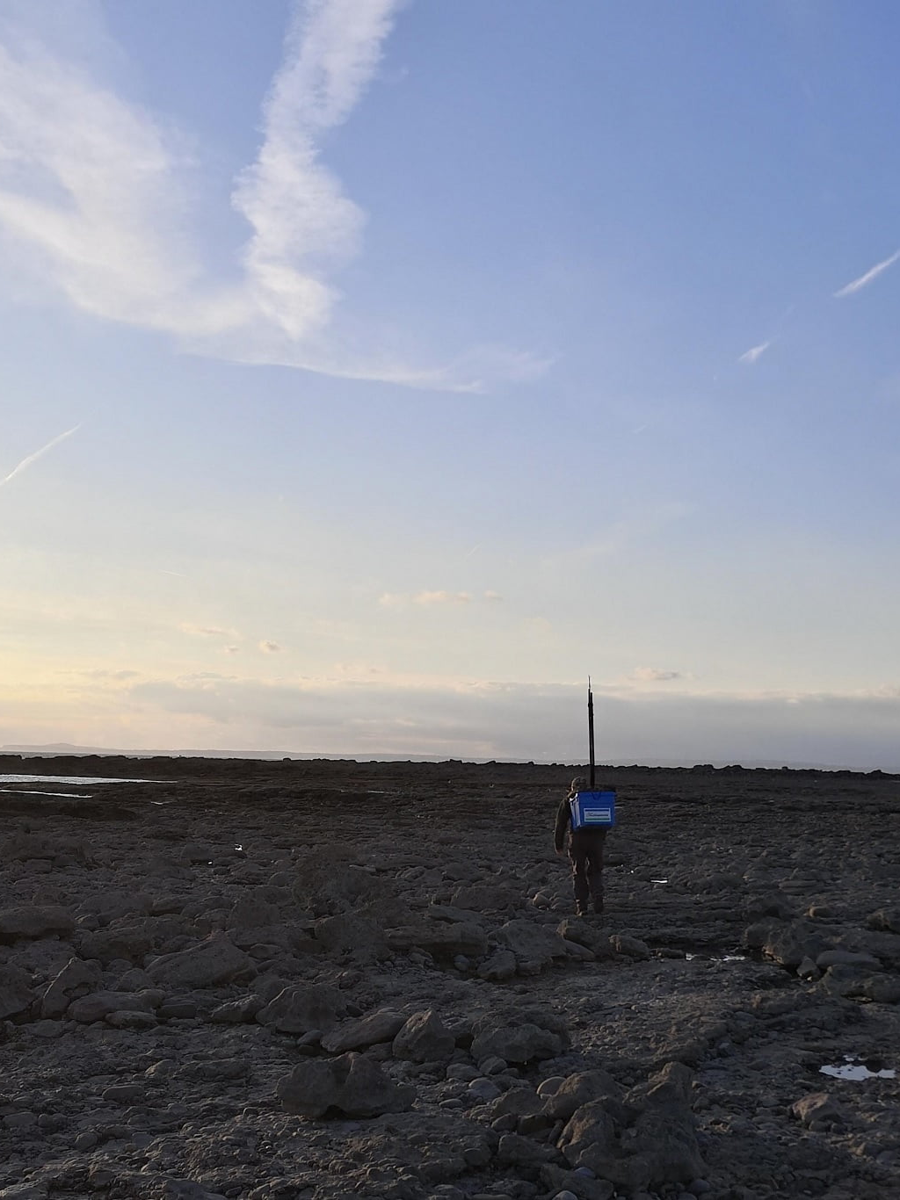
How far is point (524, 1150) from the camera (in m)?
6.012
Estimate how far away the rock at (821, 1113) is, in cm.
676.2
